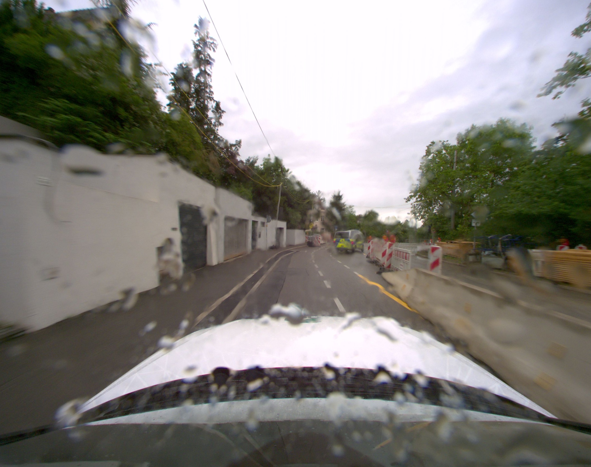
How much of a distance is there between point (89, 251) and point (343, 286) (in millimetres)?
5822

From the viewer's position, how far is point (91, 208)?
3983 millimetres

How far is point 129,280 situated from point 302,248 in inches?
786

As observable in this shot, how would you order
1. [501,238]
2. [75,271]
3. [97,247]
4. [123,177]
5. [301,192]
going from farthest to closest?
[301,192], [501,238], [123,177], [97,247], [75,271]

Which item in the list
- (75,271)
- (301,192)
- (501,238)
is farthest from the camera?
(301,192)

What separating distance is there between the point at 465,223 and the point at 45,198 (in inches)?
939

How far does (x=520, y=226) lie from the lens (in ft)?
42.4

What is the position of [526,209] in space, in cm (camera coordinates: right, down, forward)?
(991, -98, 967)

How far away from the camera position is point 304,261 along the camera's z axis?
12.5 metres

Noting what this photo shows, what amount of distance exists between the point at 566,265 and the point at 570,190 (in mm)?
3054

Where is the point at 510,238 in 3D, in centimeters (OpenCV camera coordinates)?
(1238, 36, 1298)

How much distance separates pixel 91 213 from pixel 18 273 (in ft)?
4.31

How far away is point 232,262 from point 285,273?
3.69m

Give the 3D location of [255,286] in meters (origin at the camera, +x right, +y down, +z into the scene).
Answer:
(-1.30, 1.56, 6.45)

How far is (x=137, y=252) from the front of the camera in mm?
5030

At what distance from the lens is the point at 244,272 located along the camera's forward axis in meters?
8.49

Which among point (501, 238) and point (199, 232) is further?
point (501, 238)

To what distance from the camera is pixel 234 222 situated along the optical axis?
40.9 feet

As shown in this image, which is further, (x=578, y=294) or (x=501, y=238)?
(x=501, y=238)

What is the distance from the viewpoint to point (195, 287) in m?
5.85

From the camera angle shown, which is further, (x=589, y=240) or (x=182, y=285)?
(x=589, y=240)

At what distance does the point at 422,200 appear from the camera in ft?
95.3

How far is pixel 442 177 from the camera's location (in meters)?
20.9
